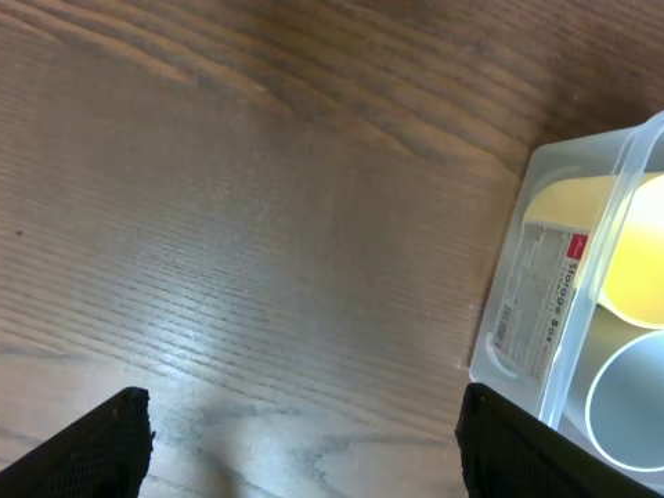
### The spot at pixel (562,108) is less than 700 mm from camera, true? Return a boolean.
true

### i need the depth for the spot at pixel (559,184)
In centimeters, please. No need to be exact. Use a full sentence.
The spot at pixel (559,184) appears at a camera distance of 25 cm.

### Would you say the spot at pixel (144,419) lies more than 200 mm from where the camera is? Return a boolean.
false

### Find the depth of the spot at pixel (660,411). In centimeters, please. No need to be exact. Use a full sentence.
In camera coordinates, the spot at pixel (660,411) has a depth of 26 cm.

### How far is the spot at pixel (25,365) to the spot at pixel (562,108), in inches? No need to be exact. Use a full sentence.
In the real scene, the spot at pixel (25,365) and the spot at pixel (562,108) are separated by 15 in, point to point.

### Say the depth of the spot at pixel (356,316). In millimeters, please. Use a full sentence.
The distance from the camera to the spot at pixel (356,316) is 297 mm.

